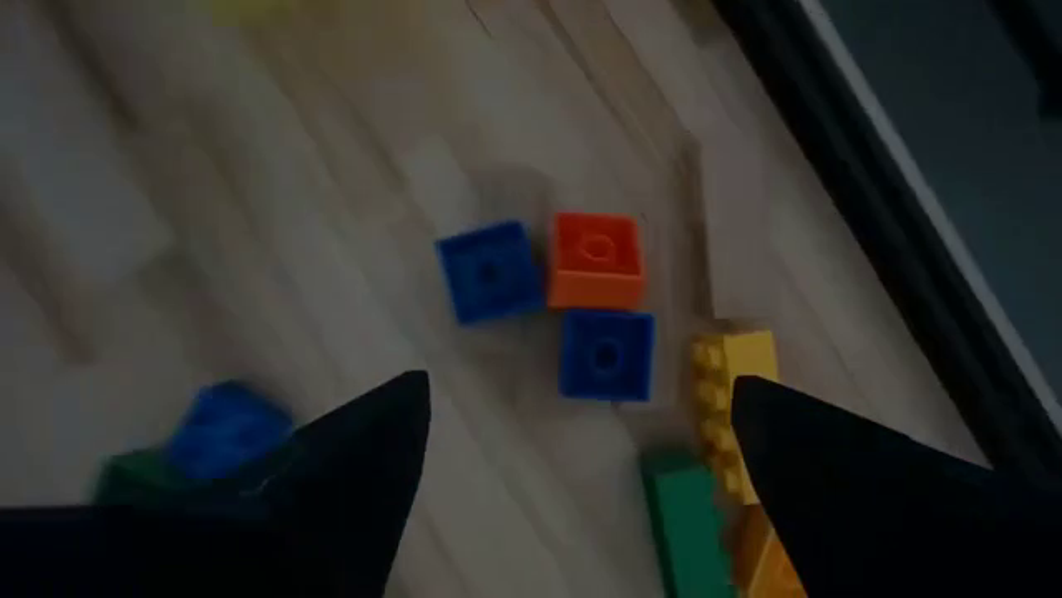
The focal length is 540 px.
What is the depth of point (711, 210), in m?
0.219
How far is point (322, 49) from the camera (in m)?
0.229
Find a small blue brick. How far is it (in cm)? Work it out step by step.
Pixel: (492, 271)
Edge pixels: (479, 230), (505, 316)
Span in pixels = sqrt((505 - 479)^2 + (316 - 230)^2) = 90 px
Actual span: about 3.2 cm
Distance = focal length * actual span / span in pixels = 540 * 3.2 / 90 = 19.2 cm
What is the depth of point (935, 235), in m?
0.216
